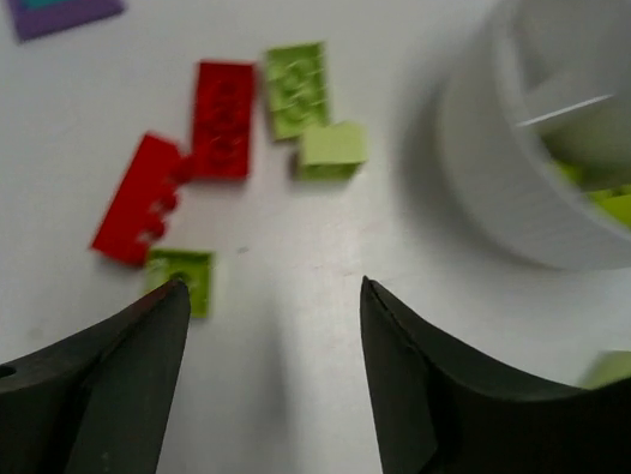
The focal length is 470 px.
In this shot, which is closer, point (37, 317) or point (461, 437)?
point (461, 437)

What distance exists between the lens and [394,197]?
0.269 meters

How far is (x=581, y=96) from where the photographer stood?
0.652 feet

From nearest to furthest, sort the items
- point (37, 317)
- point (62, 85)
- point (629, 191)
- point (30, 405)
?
point (30, 405) → point (629, 191) → point (37, 317) → point (62, 85)

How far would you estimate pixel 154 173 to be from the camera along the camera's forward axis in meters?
0.223

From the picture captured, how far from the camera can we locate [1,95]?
251mm

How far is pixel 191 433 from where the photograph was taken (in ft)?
0.764

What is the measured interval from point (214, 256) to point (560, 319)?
195 mm

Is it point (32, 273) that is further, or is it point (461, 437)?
point (32, 273)

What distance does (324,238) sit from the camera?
25.9 centimetres

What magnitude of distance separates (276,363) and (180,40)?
191mm

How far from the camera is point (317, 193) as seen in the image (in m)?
0.263

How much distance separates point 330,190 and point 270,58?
77 millimetres

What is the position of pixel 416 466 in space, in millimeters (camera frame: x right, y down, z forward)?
(18, 40, 82)

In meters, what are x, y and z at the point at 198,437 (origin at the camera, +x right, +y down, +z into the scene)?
(-0.059, 0.101, 0.233)

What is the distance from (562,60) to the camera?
0.232 m

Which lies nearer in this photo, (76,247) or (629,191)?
(629,191)

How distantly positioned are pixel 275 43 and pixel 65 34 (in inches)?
4.76

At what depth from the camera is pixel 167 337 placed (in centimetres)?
12.2

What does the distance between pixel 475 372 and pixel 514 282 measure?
0.208 m

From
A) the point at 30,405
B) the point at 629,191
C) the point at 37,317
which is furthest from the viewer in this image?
the point at 37,317

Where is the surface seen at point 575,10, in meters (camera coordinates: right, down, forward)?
(0.120, -0.105, 0.221)
